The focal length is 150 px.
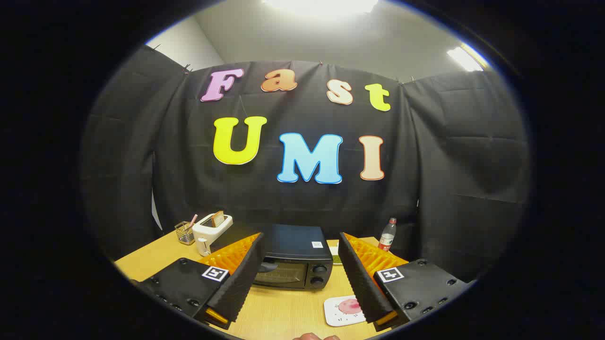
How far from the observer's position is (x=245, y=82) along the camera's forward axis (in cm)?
73.7

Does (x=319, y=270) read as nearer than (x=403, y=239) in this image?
Yes

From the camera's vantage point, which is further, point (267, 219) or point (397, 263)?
point (267, 219)

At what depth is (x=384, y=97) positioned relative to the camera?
2.810 ft

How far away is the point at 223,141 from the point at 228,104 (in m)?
0.269

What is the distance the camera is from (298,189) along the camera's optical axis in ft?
2.548

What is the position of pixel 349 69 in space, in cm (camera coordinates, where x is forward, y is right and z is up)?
(84.6, 31.6, 88.4)

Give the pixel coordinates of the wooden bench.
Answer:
(155, 255)

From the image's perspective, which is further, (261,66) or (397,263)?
(261,66)

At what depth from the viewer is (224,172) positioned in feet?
2.363

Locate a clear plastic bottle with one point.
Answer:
[388,234]

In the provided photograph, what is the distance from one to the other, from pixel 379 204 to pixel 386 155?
348 mm

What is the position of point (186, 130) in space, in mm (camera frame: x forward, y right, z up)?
(675, -737, 292)

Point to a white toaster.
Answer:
(211, 228)

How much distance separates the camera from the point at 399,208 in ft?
2.637

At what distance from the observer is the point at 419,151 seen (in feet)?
2.556

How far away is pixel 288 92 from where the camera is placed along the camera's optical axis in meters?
0.778

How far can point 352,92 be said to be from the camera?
2.744 feet

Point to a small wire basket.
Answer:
(184,232)

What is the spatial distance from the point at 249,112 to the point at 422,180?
112.7 centimetres

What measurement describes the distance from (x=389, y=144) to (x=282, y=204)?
2.490ft
